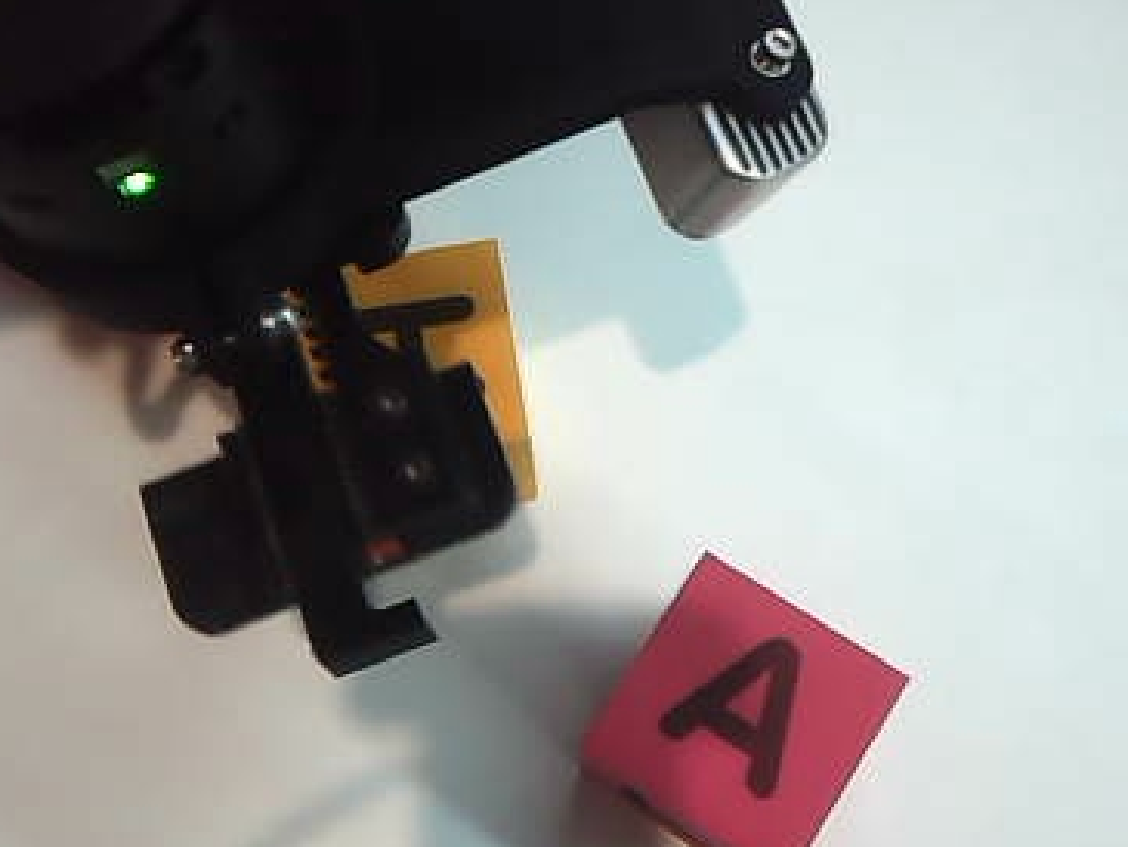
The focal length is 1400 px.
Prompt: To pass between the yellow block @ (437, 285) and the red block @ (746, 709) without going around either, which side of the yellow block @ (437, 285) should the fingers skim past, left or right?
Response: Right

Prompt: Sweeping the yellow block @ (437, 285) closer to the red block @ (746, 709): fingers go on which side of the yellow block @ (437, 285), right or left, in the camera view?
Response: Left

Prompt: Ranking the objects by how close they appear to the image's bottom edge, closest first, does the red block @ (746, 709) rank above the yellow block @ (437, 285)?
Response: Yes

